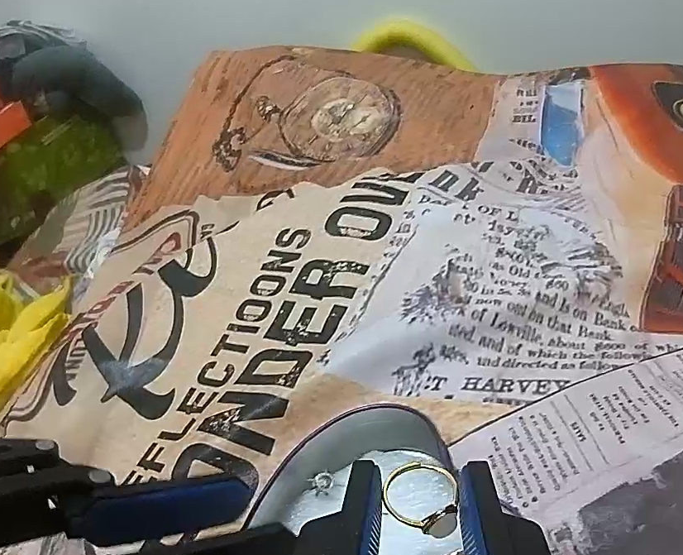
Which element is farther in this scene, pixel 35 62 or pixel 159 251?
pixel 35 62

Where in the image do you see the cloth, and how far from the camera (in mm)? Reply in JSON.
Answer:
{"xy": [676, 469], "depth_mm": 150}

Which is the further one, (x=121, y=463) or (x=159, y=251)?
(x=159, y=251)

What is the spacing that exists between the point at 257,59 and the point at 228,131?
0.131 metres

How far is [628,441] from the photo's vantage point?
0.556 feet

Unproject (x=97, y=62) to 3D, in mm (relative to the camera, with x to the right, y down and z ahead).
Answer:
(-829, -739, 1469)

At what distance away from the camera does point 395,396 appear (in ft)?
0.755

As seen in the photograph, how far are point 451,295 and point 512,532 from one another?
0.180m

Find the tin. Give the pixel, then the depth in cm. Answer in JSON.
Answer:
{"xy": [346, 436], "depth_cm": 18.7}

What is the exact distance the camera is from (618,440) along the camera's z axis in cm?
17.1

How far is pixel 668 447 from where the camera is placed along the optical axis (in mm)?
159

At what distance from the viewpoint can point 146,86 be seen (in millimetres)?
1574

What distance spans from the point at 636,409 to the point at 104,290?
20.02 inches

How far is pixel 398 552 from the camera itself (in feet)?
0.484

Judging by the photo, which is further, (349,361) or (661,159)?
(661,159)

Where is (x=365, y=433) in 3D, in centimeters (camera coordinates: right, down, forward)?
(0.9, 5.9, 18.7)

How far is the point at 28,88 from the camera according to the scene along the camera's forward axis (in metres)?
1.298

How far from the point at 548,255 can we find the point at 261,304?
169mm

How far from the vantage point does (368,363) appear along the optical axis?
23.8 cm
